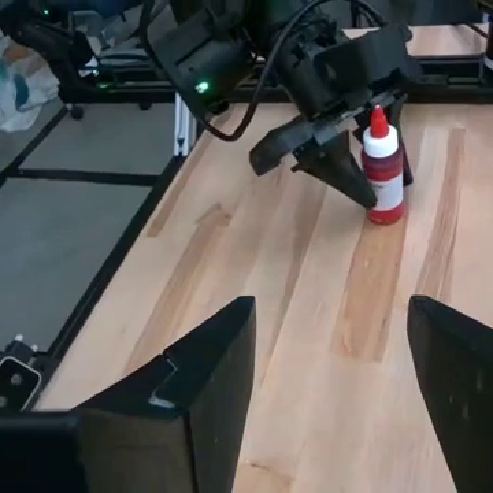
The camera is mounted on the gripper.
Where's the red food coloring bottle seen at 384,173 relative to the claw, left or right?

right

Advance the TCP 52 cm along its approach direction: would it remain short of the red food coloring bottle seen at 384,173? Reply YES or NO.

NO

